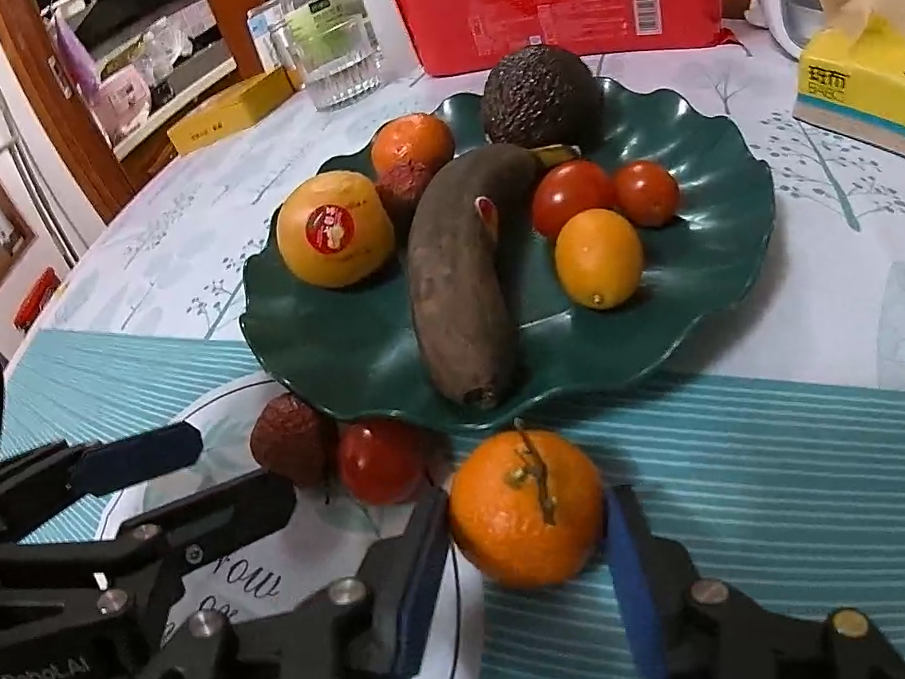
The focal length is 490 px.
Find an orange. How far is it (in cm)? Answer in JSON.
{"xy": [525, 498], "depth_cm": 10.7}
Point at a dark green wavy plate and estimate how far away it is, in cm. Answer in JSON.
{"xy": [344, 350], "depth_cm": 17.9}
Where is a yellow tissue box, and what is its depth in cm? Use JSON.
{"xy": [242, 105], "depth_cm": 46.4}
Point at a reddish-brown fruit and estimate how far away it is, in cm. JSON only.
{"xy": [294, 440], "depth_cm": 14.0}
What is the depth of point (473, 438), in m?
0.156
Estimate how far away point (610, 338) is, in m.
0.155
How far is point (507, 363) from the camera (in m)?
0.139
